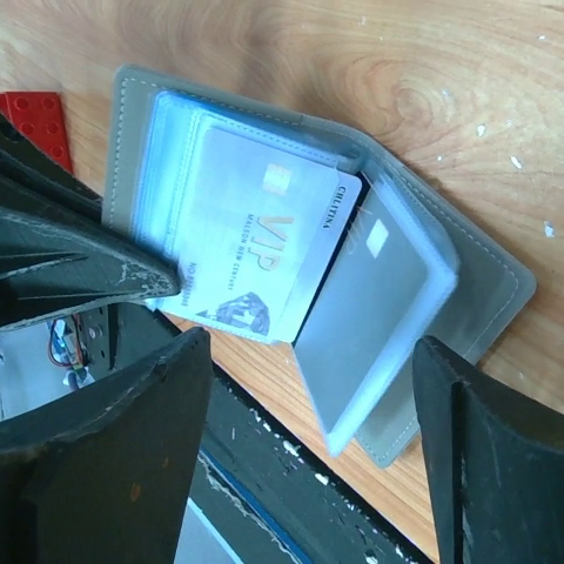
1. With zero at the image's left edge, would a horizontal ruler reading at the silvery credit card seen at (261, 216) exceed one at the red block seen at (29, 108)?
yes
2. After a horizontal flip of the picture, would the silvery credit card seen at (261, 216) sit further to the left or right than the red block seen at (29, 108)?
left
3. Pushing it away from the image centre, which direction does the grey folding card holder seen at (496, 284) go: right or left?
right
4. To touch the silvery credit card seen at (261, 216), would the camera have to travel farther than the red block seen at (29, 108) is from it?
no
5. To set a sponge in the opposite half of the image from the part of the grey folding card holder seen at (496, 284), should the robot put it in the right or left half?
left
